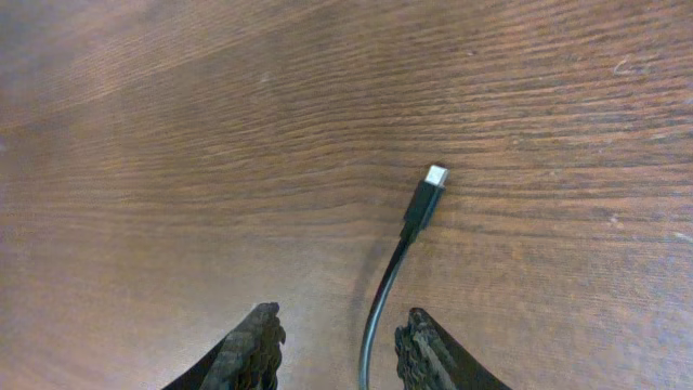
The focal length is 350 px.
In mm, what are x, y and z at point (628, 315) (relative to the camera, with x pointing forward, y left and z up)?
(113, -93, -40)

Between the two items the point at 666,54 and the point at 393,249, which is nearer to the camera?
the point at 666,54

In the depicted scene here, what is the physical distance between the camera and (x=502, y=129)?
127 millimetres

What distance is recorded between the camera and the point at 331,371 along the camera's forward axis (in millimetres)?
177

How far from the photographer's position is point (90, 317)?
0.306 meters

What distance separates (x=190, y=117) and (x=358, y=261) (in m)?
0.137

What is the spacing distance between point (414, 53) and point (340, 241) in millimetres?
88

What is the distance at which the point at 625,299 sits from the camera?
113mm

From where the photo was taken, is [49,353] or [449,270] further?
[49,353]

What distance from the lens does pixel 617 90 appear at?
0.360 feet

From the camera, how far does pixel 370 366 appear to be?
0.165 m

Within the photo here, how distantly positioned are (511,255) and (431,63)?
7.9cm

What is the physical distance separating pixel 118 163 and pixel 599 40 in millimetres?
292

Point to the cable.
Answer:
[380, 308]

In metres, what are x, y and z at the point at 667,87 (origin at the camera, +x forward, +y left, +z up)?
(0.104, -0.097, 0.032)

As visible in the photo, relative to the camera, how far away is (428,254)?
146 millimetres

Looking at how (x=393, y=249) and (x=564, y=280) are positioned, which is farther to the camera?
(x=393, y=249)

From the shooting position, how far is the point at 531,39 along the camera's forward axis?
0.120 meters
